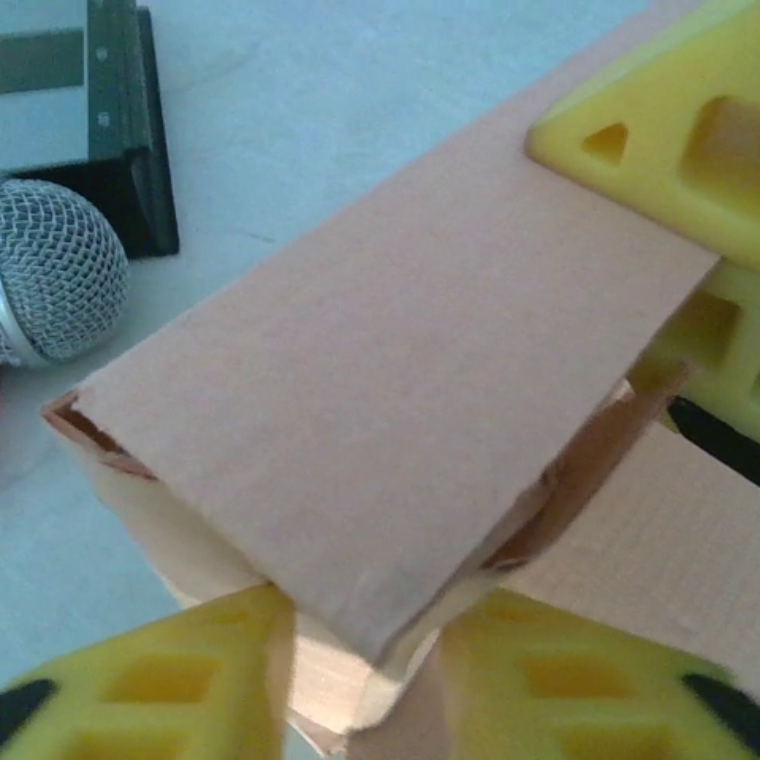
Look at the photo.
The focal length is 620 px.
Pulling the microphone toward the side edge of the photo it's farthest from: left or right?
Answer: right
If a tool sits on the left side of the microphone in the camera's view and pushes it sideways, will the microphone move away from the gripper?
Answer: no
